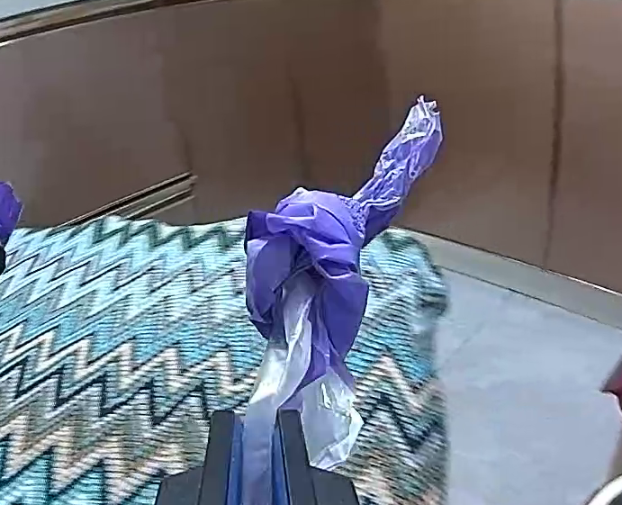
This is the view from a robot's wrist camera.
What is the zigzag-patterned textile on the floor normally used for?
It looks like a mat or rug, which is normally used to cover part of a floor.

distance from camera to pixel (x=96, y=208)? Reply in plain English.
The z-distance from the camera to pixel (x=96, y=208) is 84.1 centimeters.

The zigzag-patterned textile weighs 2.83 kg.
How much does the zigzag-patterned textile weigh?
2.83 kg

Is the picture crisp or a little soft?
It is a little soft, with fine detail smeared in places.

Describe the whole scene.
A gripper with dark jaws holds a knotted piece of thin purple and clear plastic. Below it is a textile with a zigzag pattern in blue, cream and dark tones, lying on a pale grey surface. Shiny brown panels run across the back.

